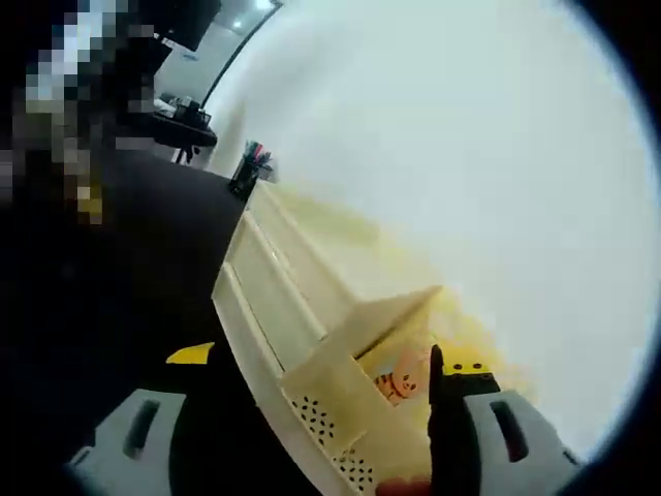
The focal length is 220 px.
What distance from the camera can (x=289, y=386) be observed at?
0.141 meters

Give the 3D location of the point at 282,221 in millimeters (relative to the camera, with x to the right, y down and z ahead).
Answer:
(-31, -18, 145)

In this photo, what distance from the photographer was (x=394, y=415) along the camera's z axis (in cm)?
13.7

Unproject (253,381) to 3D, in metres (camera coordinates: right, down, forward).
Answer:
(-0.065, 0.115, 0.156)

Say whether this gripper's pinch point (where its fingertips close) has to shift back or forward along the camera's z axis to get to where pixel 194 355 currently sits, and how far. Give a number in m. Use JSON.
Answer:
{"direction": "back", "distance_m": 0.048}

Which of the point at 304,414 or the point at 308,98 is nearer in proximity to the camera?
the point at 304,414

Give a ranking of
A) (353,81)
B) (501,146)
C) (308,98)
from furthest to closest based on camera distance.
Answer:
(308,98) → (353,81) → (501,146)

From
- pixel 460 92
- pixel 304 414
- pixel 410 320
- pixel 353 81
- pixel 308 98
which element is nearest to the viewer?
pixel 304 414

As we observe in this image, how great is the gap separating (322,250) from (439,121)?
34.1 cm

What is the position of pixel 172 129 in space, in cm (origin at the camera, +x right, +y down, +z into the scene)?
(-79.4, -60.8, 78.6)

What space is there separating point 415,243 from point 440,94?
0.946 feet

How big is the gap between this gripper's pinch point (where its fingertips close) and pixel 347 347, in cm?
3.4

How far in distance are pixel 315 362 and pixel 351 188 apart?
0.338 metres

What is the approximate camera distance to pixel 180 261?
23.2 centimetres

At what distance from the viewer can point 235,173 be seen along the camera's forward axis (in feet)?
1.697

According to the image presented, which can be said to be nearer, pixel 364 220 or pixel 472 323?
pixel 472 323

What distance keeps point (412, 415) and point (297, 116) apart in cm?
69.2

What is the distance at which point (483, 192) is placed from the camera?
252mm

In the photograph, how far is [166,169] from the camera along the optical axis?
0.387 meters

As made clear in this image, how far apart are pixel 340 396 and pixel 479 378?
0.144 meters

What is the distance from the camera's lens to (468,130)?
0.865 ft

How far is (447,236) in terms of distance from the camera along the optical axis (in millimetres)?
286

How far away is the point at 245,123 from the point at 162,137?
493mm

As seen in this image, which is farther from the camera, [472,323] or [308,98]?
[308,98]

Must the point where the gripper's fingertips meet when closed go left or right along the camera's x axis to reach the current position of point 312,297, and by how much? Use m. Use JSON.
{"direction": "left", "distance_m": 0.020}

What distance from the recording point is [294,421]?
11.8cm

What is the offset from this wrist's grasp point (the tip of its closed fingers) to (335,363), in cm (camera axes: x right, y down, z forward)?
(-0.5, 4.5, 4.6)
